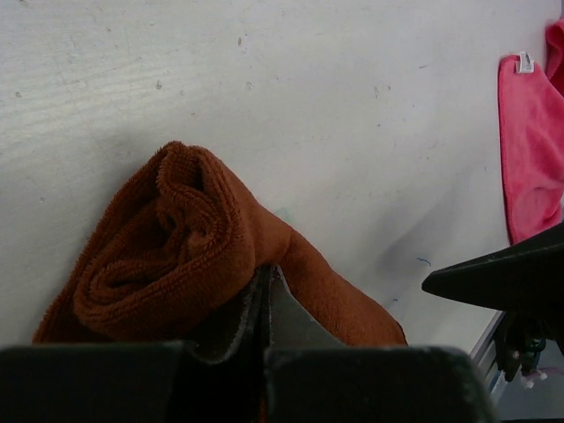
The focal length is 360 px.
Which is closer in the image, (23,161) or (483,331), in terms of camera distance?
(23,161)

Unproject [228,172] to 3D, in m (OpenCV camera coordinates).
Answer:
(-0.018, -0.013, 0.122)

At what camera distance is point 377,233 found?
23.2 cm

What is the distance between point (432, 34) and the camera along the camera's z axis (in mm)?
265

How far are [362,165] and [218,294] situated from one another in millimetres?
143

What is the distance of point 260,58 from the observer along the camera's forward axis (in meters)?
0.166

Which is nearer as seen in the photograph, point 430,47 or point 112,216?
point 112,216

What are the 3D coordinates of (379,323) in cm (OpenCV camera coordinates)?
(4.8, 5.5, 17.3)

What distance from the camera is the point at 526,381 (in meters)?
0.452

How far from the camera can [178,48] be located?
0.140m

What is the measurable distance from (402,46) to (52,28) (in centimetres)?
20.7

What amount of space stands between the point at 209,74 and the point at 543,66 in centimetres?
48.1

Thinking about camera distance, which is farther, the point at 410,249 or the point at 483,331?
the point at 483,331

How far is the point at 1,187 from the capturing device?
0.353 feet

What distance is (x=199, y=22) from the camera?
0.145 m

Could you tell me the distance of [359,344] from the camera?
0.152 meters

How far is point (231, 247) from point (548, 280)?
170mm

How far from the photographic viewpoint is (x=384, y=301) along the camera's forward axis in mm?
242

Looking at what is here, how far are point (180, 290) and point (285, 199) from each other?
0.091 metres

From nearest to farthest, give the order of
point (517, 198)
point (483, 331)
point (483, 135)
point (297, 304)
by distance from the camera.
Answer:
point (297, 304) < point (483, 135) < point (483, 331) < point (517, 198)

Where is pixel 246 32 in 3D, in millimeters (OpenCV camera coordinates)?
(-16, -81, 160)

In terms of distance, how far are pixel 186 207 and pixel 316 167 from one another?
0.097 meters

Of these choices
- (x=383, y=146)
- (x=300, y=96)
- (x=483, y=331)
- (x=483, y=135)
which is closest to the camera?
(x=300, y=96)
